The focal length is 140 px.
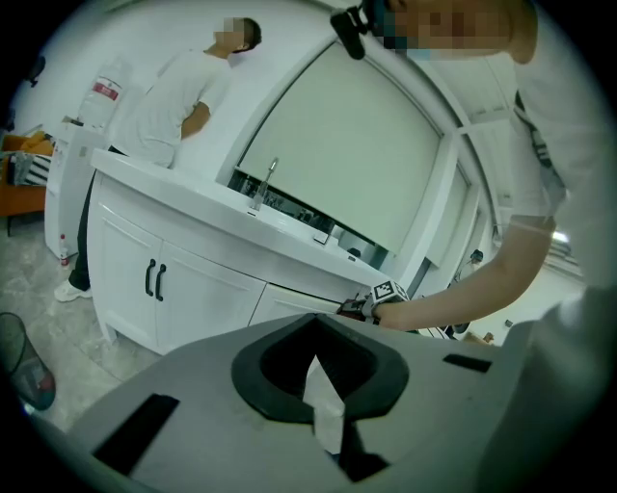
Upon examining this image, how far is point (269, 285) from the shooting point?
37.3cm

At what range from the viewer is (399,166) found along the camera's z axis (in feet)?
3.522

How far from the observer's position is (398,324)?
29.2 cm

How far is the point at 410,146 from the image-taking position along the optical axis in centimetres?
105.8

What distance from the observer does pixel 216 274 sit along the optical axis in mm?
328

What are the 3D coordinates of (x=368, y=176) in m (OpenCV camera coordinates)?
(0.455, -0.532, 1.023)

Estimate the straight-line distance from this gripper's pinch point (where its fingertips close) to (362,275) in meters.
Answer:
0.314

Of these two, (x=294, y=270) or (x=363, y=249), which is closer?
(x=294, y=270)

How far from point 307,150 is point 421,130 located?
131.8 cm

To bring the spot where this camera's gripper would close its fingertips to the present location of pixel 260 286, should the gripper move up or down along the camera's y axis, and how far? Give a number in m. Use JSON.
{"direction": "down", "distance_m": 0.057}

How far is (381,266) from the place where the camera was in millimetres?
1427

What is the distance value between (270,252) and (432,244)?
6.316 ft

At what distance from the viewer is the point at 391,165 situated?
3.452 feet

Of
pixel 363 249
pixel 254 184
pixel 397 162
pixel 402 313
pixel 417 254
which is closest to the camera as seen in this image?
pixel 402 313

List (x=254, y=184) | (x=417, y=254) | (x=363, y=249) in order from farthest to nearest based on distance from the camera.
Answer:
1. (x=363, y=249)
2. (x=417, y=254)
3. (x=254, y=184)

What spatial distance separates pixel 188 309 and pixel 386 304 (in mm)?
546

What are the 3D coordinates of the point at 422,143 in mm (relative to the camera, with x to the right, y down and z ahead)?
(1154, -1040, 1088)

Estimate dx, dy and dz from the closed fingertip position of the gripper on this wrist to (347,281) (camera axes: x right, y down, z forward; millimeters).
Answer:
(108, 60, 326)

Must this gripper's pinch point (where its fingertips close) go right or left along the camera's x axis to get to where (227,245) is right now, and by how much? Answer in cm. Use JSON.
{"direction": "left", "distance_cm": 20.3}

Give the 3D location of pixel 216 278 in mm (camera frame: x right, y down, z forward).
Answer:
(-239, 86, 330)

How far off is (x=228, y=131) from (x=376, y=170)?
3.446 ft

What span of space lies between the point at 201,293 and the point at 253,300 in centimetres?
14.5

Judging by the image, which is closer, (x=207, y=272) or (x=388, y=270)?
(x=207, y=272)

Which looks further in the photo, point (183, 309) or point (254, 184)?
point (254, 184)

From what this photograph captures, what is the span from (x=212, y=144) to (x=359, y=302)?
3.204 ft

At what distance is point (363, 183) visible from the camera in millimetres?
1027

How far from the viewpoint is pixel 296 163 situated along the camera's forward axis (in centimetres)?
88.1
